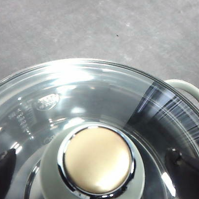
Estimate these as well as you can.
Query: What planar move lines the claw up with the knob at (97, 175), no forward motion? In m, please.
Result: Right by 0.004 metres, down by 0.009 metres
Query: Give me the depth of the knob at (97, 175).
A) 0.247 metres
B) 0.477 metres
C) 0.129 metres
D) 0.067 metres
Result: C) 0.129 metres
